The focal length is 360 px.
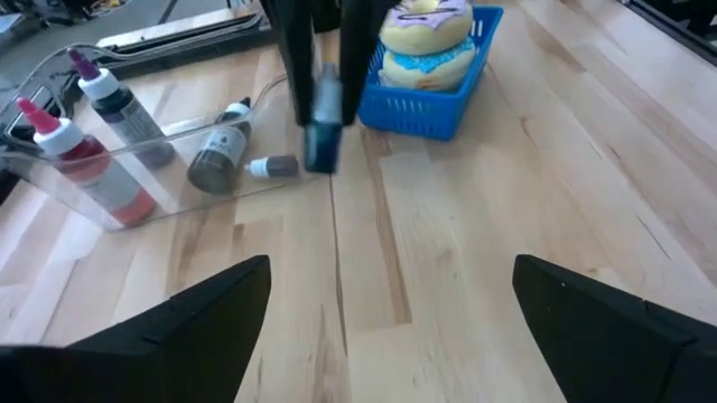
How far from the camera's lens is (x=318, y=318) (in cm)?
24.2

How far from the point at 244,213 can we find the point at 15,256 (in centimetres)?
22.0

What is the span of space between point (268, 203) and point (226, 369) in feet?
0.807

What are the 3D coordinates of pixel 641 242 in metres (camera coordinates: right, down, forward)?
(0.183, 0.025, 0.235)

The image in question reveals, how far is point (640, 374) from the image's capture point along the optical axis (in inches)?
2.56

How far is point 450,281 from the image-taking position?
242mm

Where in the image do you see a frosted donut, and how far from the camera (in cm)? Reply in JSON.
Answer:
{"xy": [424, 33], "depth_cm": 28.9}

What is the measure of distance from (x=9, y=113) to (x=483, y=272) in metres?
0.372

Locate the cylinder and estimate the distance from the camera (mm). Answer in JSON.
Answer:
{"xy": [323, 151], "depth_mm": 157}

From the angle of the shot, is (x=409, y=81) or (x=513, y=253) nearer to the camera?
(x=513, y=253)

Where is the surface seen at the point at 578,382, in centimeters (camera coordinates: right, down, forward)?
(4.9, 4.0, 8.1)

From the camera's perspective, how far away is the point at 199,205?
1.067 ft

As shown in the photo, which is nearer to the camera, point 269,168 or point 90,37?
point 269,168

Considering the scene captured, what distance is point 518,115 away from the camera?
33.2cm

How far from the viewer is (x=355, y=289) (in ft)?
0.822

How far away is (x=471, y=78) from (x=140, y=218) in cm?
30.8

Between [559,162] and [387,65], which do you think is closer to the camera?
[559,162]

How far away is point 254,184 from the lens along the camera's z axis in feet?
1.047

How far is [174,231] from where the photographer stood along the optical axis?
1.033ft
